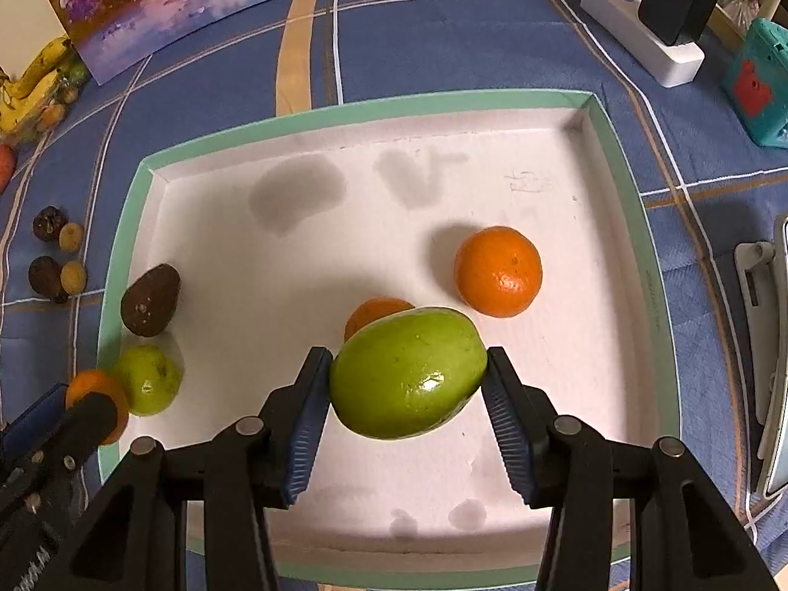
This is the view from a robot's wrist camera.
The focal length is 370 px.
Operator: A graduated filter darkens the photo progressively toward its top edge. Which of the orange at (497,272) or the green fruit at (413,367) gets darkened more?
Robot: The orange
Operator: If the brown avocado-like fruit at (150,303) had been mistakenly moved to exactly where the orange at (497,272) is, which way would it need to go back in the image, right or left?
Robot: Left
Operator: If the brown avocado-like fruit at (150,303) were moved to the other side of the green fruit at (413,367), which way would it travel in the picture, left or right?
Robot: Right
